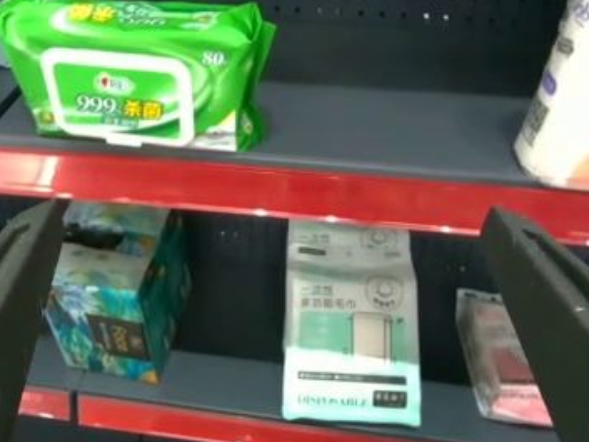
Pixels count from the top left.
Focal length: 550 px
Report the point-to-point distance between the spot at x=271, y=152 and the spot at x=50, y=347. Answer in inches. Answer in a sentence.
The spot at x=50, y=347 lies at a distance from the spot at x=271, y=152 of about 18.5 in.
What's the camera's distance to the spot at x=271, y=152, in inches? Answer in a sentence.
The range from the camera to the spot at x=271, y=152 is 17.4 in.
Depth reading at the spot at x=50, y=347, in inches? Answer in a sentence.
The camera sees the spot at x=50, y=347 at a depth of 28.0 in.
How far apart, point to point, are the spot at x=166, y=224 and the spot at x=45, y=356, in inches? Answer in a sentence.
Between the spot at x=166, y=224 and the spot at x=45, y=356, the distance is 9.7 in.
Guess how far the spot at x=37, y=397 is from the lens. Answer in inches. Answer in a sentence.
The spot at x=37, y=397 is at a depth of 26.2 in.
